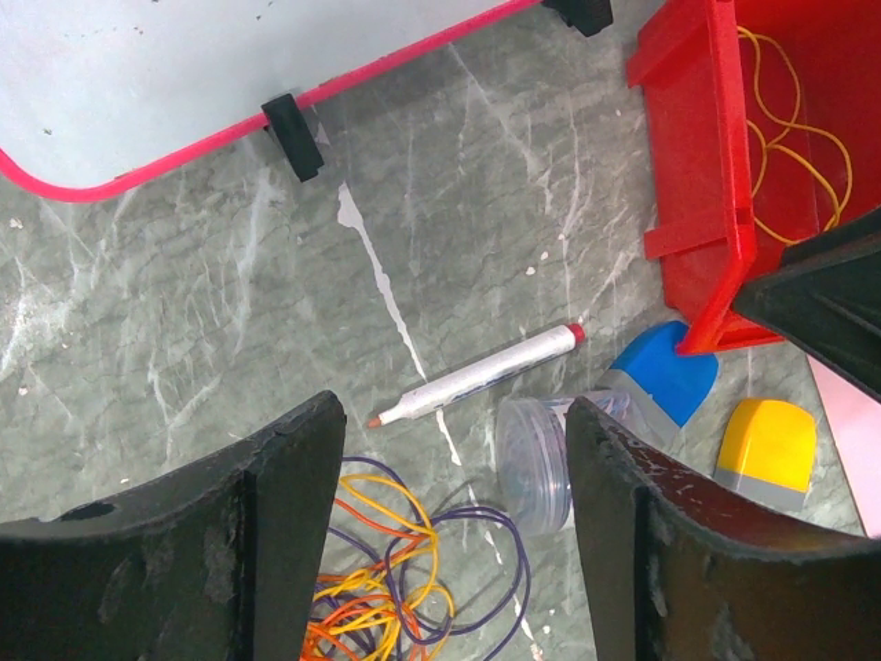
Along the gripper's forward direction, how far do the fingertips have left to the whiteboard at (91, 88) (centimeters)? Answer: Close to 11.4 cm.
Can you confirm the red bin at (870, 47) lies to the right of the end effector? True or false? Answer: True.
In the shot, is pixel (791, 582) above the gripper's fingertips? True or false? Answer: False.
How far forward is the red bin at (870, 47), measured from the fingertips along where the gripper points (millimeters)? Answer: 213 mm along the approach axis.
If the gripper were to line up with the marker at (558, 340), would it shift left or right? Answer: My answer: right.
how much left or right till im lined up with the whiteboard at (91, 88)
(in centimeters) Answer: It's 13.0 cm left.
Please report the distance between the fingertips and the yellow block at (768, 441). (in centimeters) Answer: That's about 21.8 cm.
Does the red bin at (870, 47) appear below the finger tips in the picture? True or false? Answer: False.
